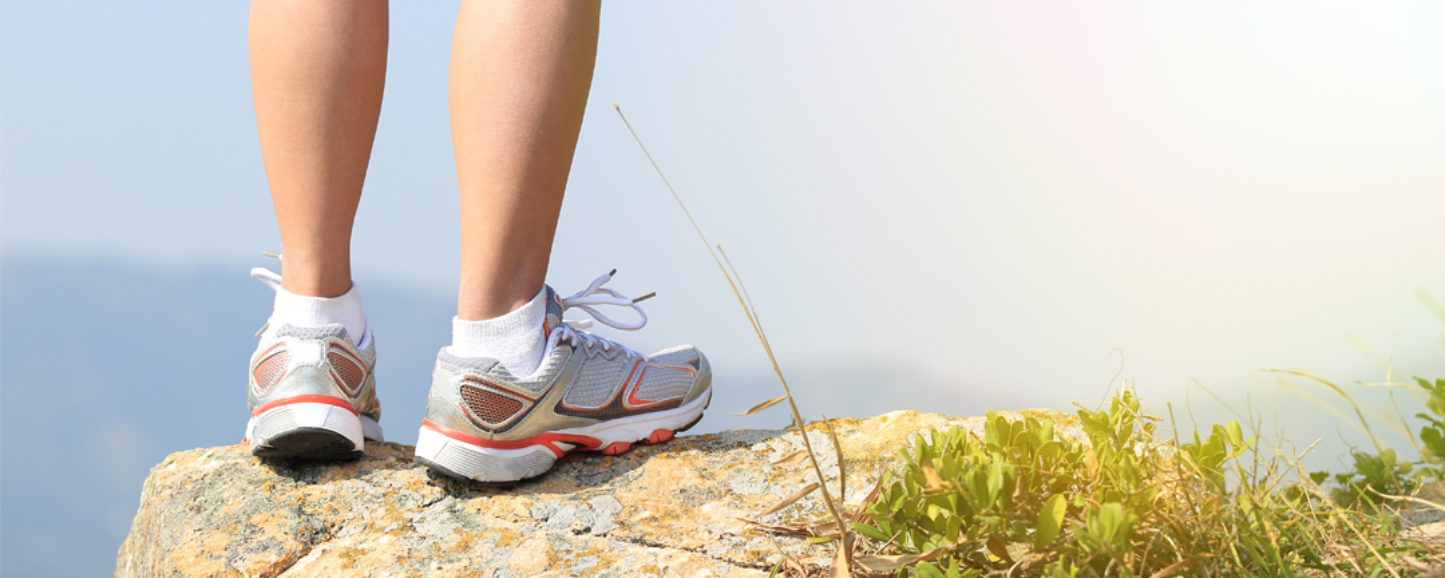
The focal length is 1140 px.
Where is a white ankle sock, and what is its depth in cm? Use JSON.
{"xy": [321, 313], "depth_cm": 93.6}
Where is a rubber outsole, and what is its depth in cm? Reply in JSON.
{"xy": [546, 451], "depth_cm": 94.3}
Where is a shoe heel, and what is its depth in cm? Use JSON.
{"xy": [480, 458], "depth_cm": 88.9}
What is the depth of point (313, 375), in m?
0.885
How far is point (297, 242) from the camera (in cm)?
92.4
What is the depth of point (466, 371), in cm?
89.3
